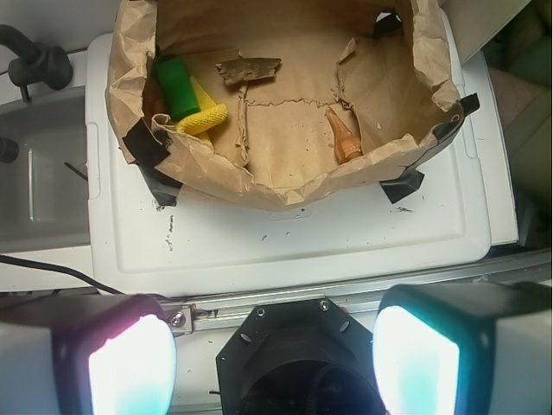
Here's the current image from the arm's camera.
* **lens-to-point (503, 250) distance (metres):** 0.286
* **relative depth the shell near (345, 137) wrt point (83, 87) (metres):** -0.051
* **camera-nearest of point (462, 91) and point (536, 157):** point (462, 91)
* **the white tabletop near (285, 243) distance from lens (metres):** 0.289
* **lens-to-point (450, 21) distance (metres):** 0.288
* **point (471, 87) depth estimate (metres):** 0.296
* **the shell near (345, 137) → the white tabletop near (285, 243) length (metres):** 0.119
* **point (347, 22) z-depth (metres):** 0.290
